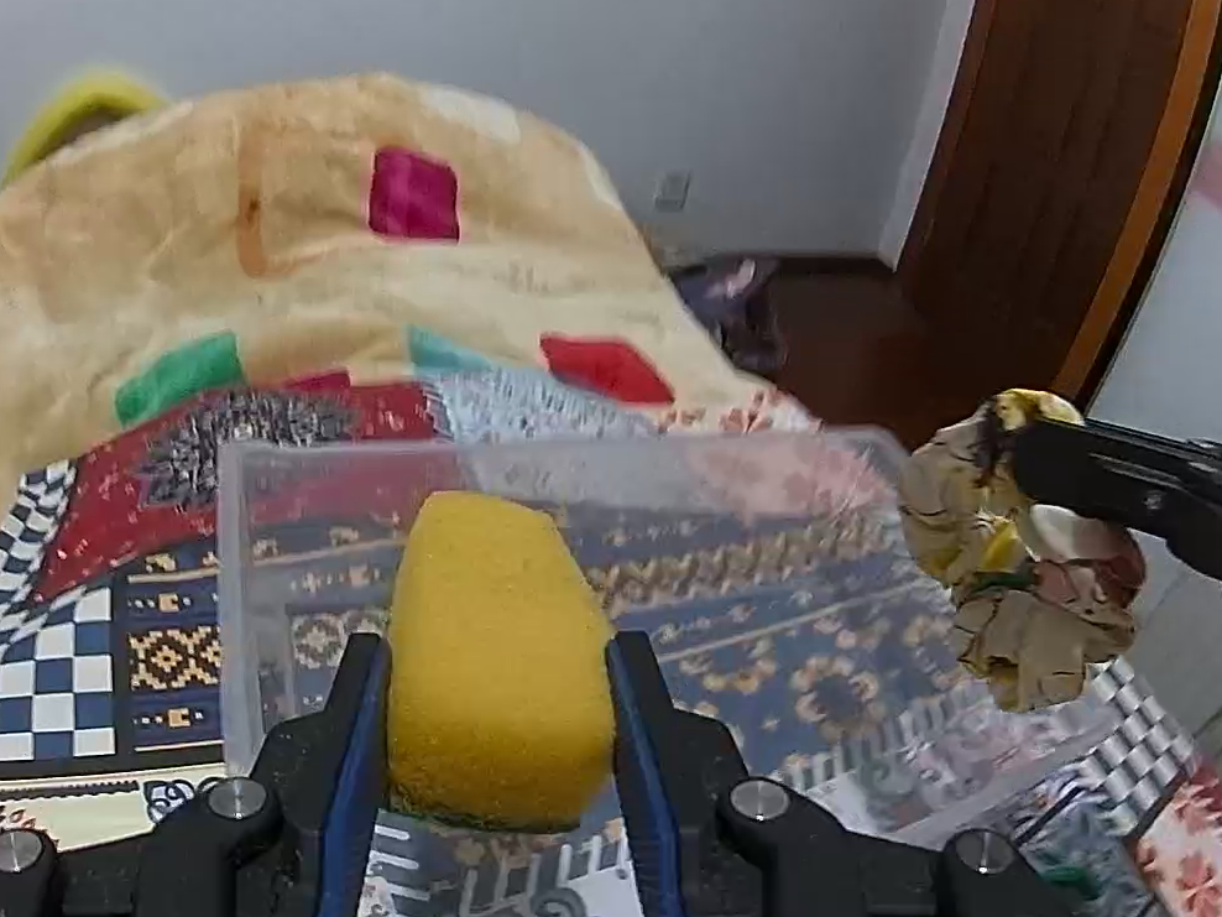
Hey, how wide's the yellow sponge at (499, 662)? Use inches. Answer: 1.3
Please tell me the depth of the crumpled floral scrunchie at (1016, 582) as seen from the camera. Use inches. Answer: 5.8
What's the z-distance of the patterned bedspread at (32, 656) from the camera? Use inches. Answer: 8.8
